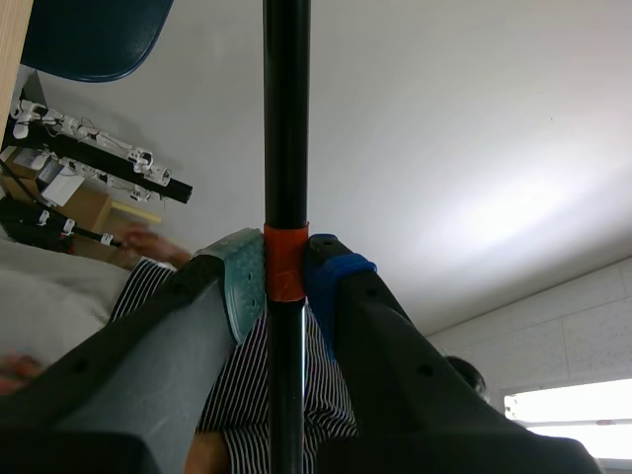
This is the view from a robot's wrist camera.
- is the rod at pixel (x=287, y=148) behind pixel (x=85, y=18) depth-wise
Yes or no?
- no
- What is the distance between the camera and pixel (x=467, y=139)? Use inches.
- 53.1 in
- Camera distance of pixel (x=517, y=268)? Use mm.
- 1884 mm
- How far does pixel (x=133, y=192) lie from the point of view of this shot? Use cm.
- 169.8 cm
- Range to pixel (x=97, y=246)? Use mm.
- 2010 mm
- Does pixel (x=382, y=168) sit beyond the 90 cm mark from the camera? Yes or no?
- yes
